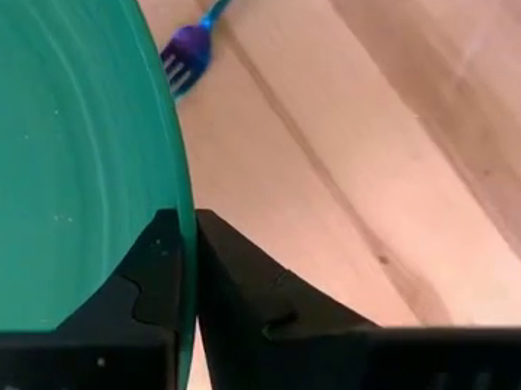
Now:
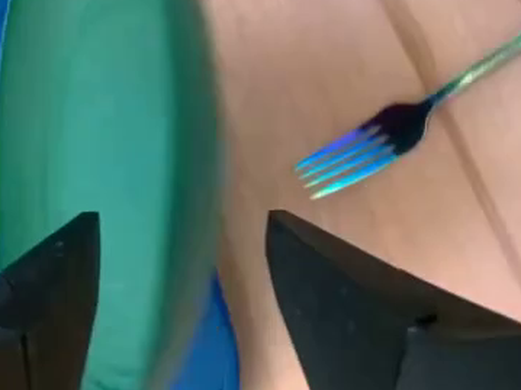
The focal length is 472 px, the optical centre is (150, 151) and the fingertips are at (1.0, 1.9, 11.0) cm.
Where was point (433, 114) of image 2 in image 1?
[214, 31]
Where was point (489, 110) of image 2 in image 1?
[257, 15]
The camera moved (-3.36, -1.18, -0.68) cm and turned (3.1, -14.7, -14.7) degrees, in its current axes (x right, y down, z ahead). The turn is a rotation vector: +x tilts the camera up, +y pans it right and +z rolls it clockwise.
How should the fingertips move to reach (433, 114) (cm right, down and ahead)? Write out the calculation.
Same point in image 1: (214, 31)
Lens distortion: small
Without the rotation = (214, 31) rotated by (-3.1, 14.7, 14.7) degrees = (370, 87)
Disparity in x = 370 − 433 = -63 px
Pixels from centre = 370 − 150 = 220 px
Depth = (focal length × move right − pixels from centre × move ahead) / disparity = (472 × (-3.36) − 220 × (-0.68)) / (-63) = (-1585.92 − (-149.6)) / (-63) = -1436.32 / (-63) = 22.8 cm
Right of the camera ≈ 13.8 cm
Down from the camera ≈ -1.8 cm
From the fingertips = (right, down, depth) − fingertips = (13.8, -1.8, 22.8) − (1.0, 1.9, 11.0) = (12.8, -3.7, 11.8) cm
Between the fingers? no
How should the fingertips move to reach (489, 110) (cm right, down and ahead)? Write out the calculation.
Same point in image 1: (257, 15)
Lens distortion: small
Without the rotation = (257, 15) rotated by (-3.1, 14.7, 14.7) degrees = (424, 80)
Disparity in x = 424 − 489 = -65 px
Pixels from centre = 424 − 150 = 274 px
Depth = (focal length × move right − pixels from centre × move ahead) / disparity = (472 × (-3.36) − 274 × (-0.68)) / (-65) = (-1585.92 − (-186.32)) / (-65) = -1399.6 / (-65) = 21.5 cm
Right of the camera ≈ 15.7 cm
Down from the camera ≈ -1.9 cm
From the fingertips = (right, down, depth) − fingertips = (15.7, -1.9, 21.5) − (1.0, 1.9, 11.0) = (14.7, -3.8, 10.5) cm
Between the fingers? no
